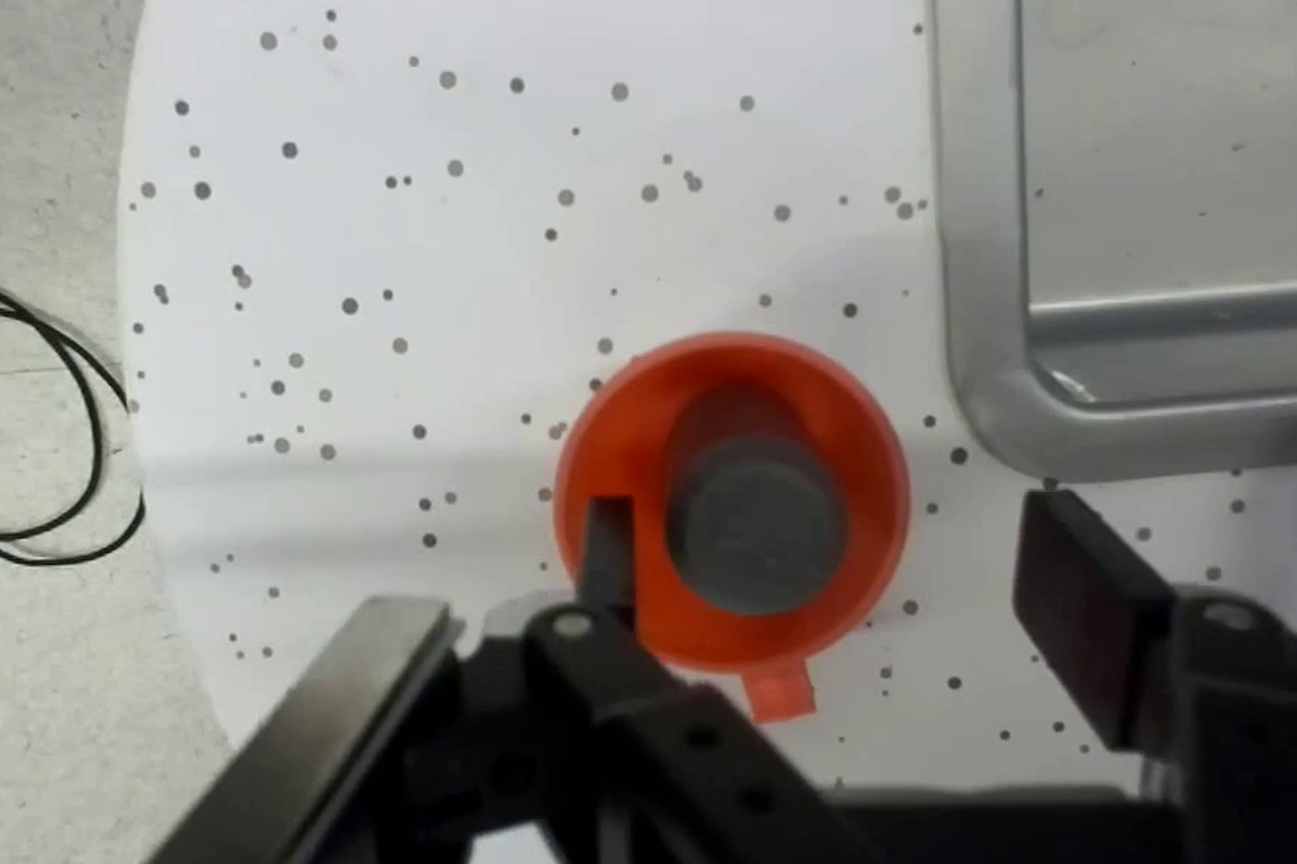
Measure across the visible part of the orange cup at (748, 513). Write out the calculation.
True size ≈ 5.8 cm
Edge pixels: (581, 413), (881, 593)
Apparent size = √((881 - 581)² + (593 - 413)²) = 350 px
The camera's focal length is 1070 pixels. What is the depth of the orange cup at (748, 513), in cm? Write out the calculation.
Depth = focal length · true size / apparent size = 1070 · 5.8 / 350 = 17.7 cm
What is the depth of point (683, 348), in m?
0.17
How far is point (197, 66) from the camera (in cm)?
20.3
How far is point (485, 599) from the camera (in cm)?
22.7
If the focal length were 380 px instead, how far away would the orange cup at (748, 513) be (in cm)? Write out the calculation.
Depth = focal length · true size / apparent size = 380 · 5.8 / 350 = 6.3 cm
